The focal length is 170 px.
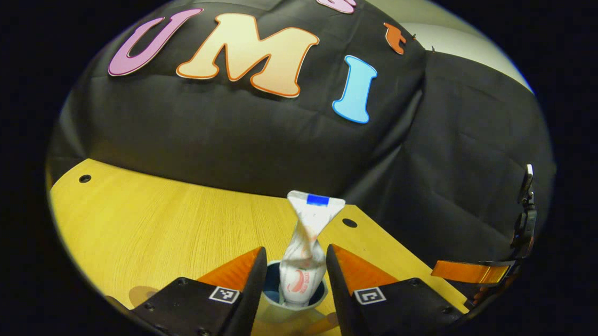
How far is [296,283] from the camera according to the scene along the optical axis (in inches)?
4.55

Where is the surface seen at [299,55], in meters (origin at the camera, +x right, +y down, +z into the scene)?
(0.001, -0.374, 0.397)

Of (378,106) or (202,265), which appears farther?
(378,106)

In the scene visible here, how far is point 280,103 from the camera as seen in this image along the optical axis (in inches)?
17.18

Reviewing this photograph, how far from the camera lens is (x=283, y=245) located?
317mm

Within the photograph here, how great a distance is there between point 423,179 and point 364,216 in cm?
32.9

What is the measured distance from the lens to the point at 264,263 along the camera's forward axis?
0.382 feet

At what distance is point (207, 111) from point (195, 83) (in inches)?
3.86

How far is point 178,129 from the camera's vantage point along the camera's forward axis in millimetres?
363

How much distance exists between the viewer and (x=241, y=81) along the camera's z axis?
1.236 feet

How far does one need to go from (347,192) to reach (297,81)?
0.492 metres

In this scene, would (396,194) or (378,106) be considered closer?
(378,106)

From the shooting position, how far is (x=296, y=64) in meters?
0.404

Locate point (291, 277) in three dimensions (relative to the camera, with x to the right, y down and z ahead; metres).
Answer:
(-0.007, 0.106, 0.118)

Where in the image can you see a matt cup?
(279, 308)

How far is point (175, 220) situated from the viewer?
25.9cm

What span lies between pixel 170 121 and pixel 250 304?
48.2 cm

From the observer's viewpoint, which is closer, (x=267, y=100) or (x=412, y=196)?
(x=267, y=100)
